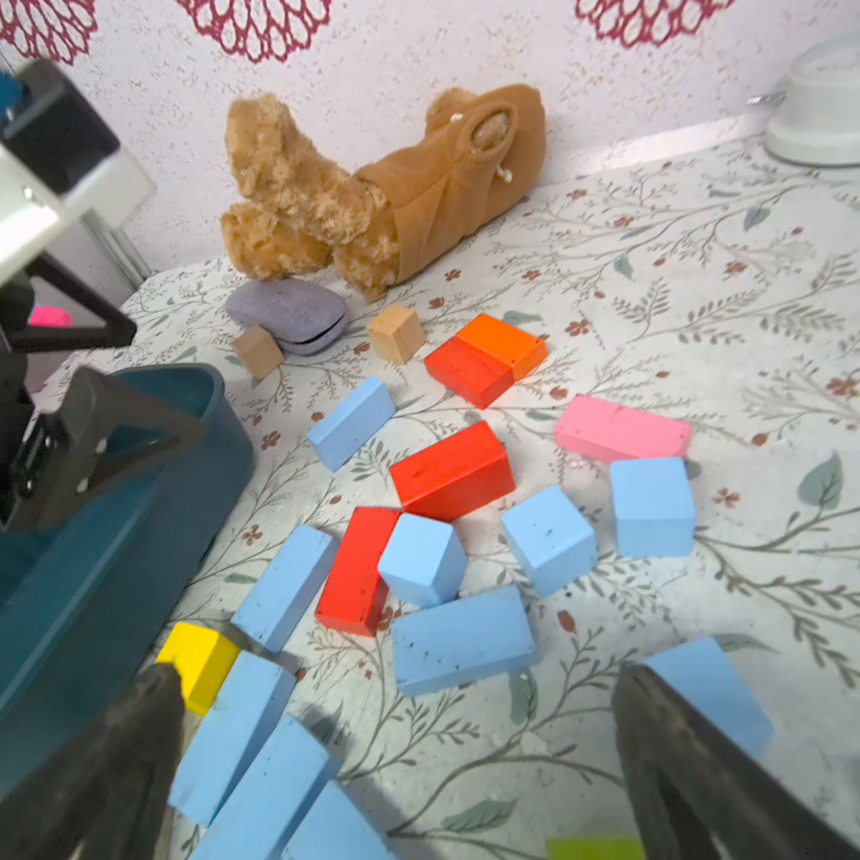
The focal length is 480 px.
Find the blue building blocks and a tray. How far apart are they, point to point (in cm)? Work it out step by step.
Blue building blocks: at (461, 639), depth: about 20.7 cm
Tray: at (104, 595), depth: about 24.2 cm
Gap in the image plane: about 17.5 cm
Depth gap = 24.2 - 20.7 = 3.5 cm
Total distance = sqrt(gap in the image plane^2 + depth gap^2) = sqrt(17.5^2 + 3.5^2) = 17.8 cm
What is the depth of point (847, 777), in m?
0.15
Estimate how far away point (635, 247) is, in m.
0.38
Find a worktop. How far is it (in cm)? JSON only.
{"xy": [833, 357], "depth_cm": 25.5}
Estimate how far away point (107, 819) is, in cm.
7.7
